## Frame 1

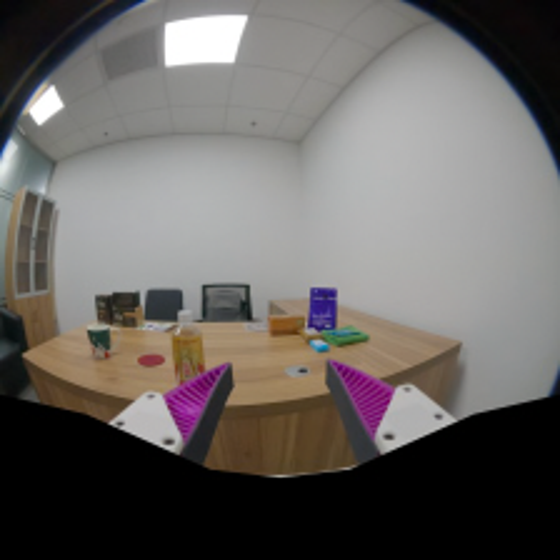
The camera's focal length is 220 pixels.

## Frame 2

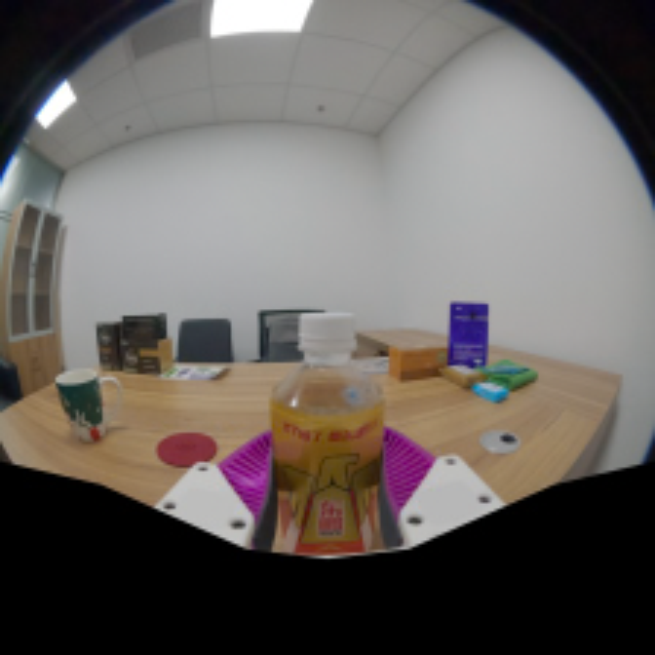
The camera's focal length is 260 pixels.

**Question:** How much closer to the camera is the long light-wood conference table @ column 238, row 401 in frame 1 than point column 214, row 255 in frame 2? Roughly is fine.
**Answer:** 1.21 meters

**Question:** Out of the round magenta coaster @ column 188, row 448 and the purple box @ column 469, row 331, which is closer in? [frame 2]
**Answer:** the round magenta coaster

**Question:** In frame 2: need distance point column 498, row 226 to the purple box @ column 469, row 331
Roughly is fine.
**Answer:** roughly 0.68 meters

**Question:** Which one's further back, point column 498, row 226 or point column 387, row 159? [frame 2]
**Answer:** point column 387, row 159

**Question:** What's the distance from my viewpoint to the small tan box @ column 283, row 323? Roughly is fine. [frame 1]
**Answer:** roughly 0.89 meters

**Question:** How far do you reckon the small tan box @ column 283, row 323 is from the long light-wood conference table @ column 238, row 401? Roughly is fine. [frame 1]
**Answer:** roughly 0.51 meters

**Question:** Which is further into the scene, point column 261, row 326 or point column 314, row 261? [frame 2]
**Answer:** point column 314, row 261

